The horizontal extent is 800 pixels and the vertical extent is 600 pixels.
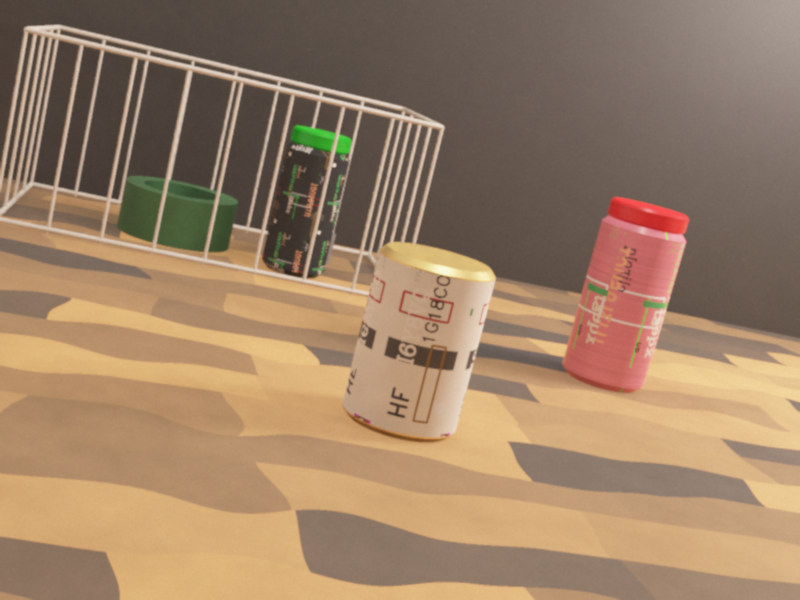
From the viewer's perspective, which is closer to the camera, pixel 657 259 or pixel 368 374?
pixel 368 374

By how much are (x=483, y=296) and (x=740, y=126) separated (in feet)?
2.73

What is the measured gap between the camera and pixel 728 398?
1048mm

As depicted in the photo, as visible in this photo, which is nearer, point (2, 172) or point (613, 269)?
point (613, 269)

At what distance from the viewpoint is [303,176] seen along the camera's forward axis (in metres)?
1.09

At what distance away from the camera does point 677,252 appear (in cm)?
94.8

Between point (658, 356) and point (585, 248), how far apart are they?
0.930 ft

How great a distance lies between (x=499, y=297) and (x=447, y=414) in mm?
568

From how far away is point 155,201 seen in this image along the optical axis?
1.10 metres

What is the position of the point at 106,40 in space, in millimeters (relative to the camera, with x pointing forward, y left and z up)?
(1218, 307, 272)

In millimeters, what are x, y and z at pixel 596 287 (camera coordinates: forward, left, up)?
(959, -162, 10)

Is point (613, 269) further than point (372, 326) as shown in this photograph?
Yes

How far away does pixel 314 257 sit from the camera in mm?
1109

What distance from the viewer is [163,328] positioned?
82.4cm

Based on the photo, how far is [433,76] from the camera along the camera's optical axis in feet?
4.35

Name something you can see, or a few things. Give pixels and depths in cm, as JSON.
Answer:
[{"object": "can", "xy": [417, 342], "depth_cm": 69.3}]

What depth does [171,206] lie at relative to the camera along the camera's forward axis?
1.10 m

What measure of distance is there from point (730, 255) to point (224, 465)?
1.01 metres
